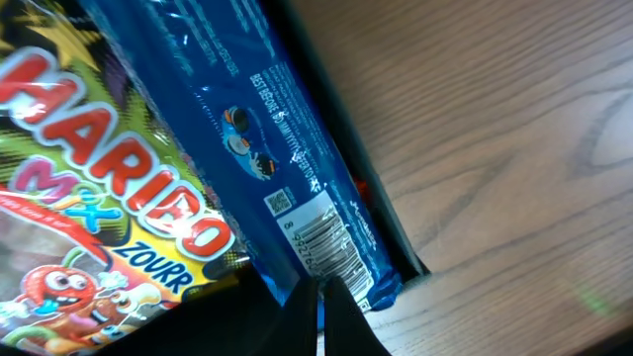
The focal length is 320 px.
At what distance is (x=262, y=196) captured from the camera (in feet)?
0.30

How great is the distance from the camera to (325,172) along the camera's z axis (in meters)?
0.10

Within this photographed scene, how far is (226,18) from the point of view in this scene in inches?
3.14

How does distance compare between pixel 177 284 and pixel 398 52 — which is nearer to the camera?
pixel 177 284

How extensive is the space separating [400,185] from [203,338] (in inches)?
5.32

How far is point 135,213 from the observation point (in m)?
0.12

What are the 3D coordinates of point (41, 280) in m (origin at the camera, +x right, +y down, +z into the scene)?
(-0.109, 0.040, 0.124)

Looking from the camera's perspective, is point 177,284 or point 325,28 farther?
point 325,28

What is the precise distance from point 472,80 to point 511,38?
0.102 feet

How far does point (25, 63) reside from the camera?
0.10 metres

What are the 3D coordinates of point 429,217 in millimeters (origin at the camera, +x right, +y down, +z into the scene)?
(70, 24, 203)

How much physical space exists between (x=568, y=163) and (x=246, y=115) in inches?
8.56

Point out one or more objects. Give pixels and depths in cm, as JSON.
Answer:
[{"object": "yellow Haribo bag", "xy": [90, 218], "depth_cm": 11.7}, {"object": "long blue candy packet", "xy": [248, 130], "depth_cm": 8.6}]

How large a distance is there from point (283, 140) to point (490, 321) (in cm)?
23.2

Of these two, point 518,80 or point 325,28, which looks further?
point 518,80

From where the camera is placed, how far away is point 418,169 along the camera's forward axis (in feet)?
0.63

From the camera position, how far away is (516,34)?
17.7 cm

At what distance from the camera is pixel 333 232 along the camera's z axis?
0.10 meters
